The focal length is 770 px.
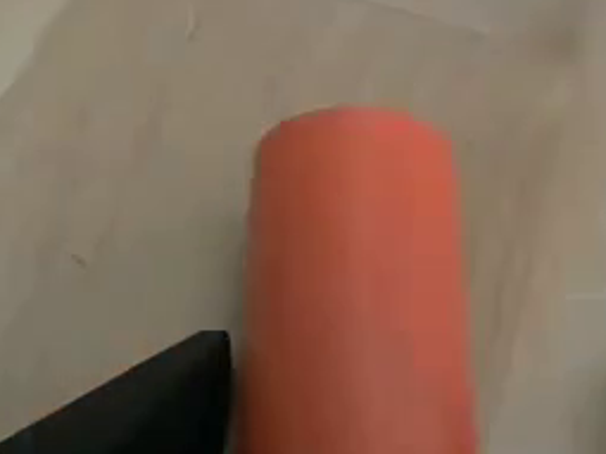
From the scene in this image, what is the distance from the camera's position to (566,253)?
0.12m

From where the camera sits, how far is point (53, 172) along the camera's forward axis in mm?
122

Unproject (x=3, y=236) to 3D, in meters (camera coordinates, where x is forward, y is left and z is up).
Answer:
(0.117, 0.044, -0.001)

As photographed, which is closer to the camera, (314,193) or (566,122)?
(314,193)

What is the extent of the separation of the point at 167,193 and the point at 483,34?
6.2 cm

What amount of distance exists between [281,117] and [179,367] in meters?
0.05

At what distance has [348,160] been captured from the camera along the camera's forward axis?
0.09m

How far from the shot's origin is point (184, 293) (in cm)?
11.3

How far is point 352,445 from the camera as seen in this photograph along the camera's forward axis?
0.261ft

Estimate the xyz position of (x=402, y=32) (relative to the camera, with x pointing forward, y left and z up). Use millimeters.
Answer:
(134, -18, 34)

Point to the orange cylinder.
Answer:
(352,360)

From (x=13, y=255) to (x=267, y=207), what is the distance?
0.04 metres

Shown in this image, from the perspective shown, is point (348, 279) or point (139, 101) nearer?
point (348, 279)

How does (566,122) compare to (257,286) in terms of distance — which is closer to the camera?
(257,286)

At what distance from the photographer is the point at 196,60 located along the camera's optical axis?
13.2 centimetres

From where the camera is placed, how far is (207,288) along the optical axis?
0.372 ft

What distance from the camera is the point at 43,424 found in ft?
0.26
